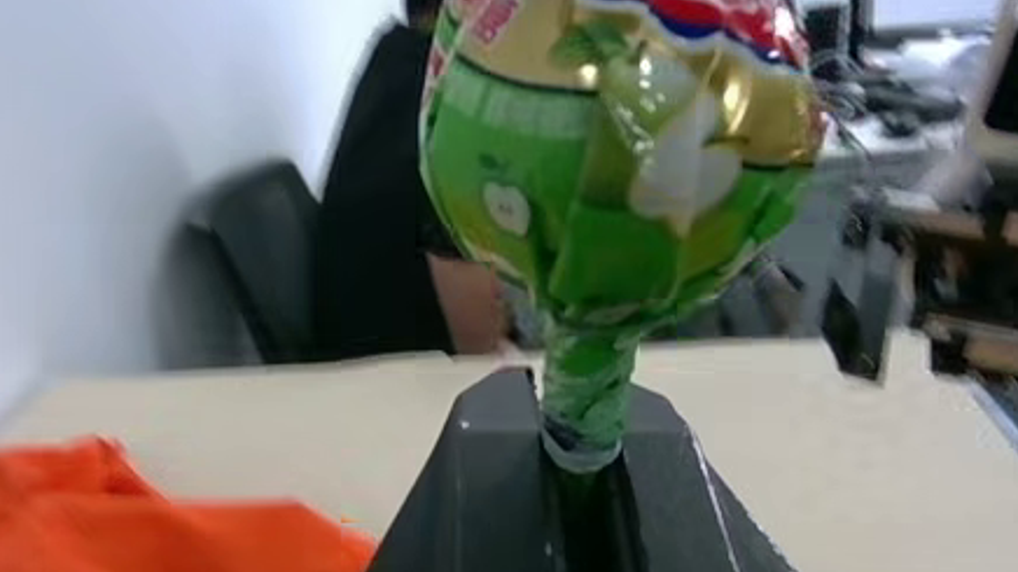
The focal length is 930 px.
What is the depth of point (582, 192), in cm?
6.6
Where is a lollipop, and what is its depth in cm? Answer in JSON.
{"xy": [622, 124], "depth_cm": 6.5}
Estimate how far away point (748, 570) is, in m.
0.066
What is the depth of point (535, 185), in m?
0.068
